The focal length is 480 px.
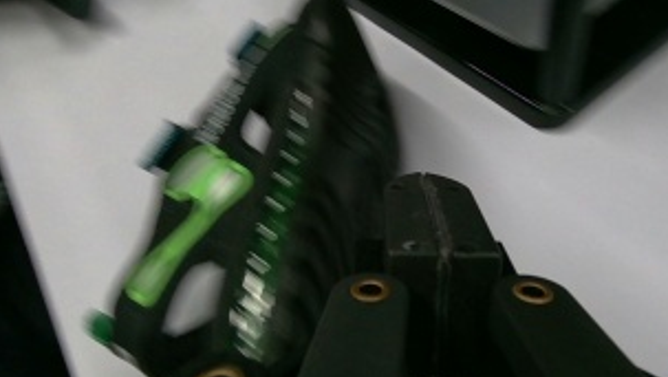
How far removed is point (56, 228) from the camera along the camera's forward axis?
0.26 meters

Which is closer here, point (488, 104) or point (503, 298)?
point (503, 298)

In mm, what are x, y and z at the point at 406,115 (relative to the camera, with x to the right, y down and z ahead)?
(38, -38, 245)

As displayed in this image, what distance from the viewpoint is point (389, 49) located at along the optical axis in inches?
10.95

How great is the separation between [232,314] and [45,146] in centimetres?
23.4

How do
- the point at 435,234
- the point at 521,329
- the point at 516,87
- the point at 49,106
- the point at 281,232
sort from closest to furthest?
the point at 521,329 < the point at 435,234 < the point at 281,232 < the point at 516,87 < the point at 49,106

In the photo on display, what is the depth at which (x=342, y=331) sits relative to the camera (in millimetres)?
64

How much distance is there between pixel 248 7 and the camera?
0.34m

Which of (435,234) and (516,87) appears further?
(516,87)

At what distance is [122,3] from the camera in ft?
1.26

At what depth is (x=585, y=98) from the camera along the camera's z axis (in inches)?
8.32

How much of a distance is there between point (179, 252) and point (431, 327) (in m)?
0.10

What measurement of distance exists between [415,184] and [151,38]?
0.973 ft

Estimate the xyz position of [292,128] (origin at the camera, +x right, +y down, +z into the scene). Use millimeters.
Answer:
(-13, -19, 152)

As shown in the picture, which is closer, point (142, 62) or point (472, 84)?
point (472, 84)

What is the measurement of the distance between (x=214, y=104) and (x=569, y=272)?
148 millimetres

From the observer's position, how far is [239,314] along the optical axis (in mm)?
120

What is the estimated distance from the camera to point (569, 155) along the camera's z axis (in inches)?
8.19

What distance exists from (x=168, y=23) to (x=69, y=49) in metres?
0.08

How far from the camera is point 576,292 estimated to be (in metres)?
0.17

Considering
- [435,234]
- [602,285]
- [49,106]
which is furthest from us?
[49,106]

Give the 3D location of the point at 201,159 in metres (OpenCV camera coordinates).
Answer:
(-0.044, -0.010, 0.163)

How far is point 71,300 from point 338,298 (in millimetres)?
201
